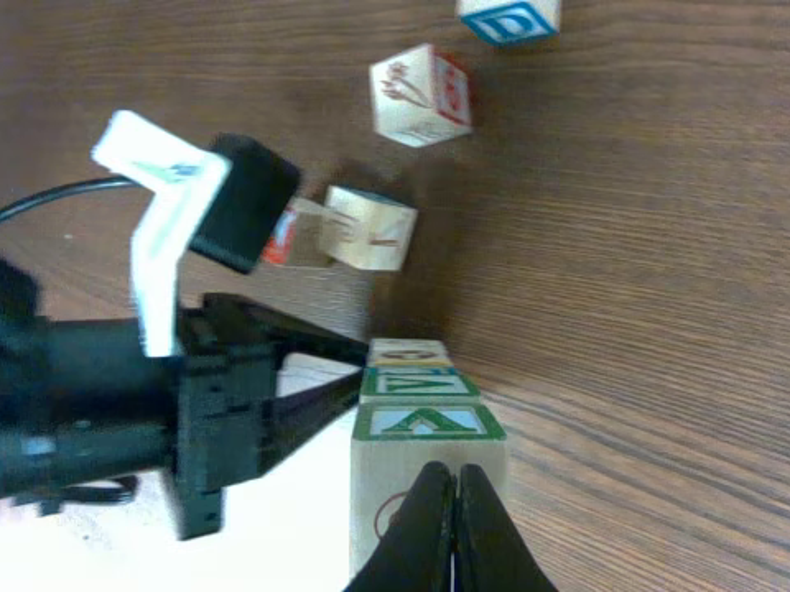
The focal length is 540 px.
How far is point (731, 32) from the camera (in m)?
0.182
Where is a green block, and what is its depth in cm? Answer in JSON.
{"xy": [423, 426], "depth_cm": 10.9}
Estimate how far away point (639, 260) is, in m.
0.199
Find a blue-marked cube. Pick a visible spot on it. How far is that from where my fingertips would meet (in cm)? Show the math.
Where the fingertips would meet: pixel (448, 490), depth ≈ 9.5 cm
Blue-marked cube: pixel (507, 23), depth ≈ 20.9 cm
Forward = object depth - fingertip depth = 20.9 - 9.5 = 11.4 cm
Right of the fingertips ≈ 2.3 cm
Down from the fingertips ≈ -14.1 cm
Straight-line distance = √(forward² + right² + down²) = √(11.4² + 2.3² + (-14.1)²) = 18.3 cm
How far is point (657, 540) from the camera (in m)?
0.197
